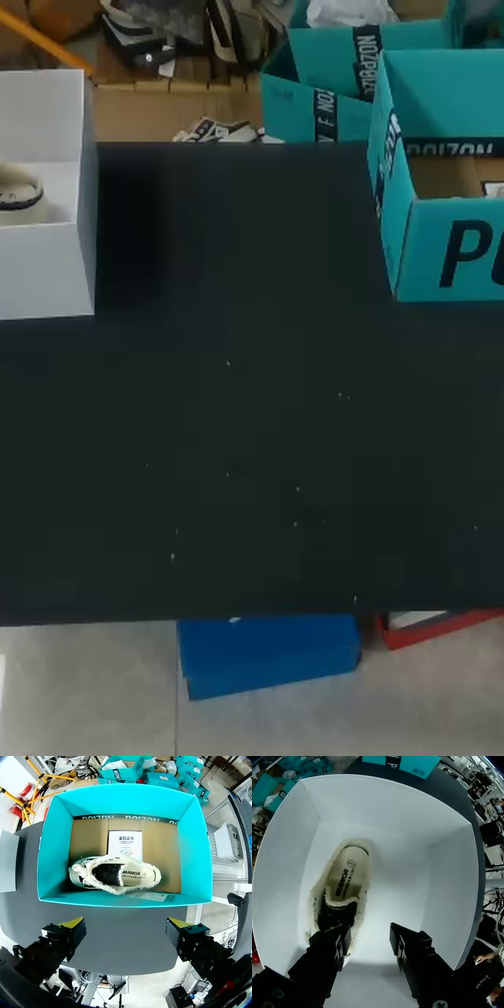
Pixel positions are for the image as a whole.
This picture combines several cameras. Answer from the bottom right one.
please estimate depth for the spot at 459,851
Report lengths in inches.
6.2
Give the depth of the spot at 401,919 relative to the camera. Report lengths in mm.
239
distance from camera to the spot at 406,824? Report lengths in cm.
19.5
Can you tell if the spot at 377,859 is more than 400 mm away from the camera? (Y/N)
N
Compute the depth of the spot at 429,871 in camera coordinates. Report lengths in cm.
25.5
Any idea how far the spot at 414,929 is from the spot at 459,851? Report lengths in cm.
20.1
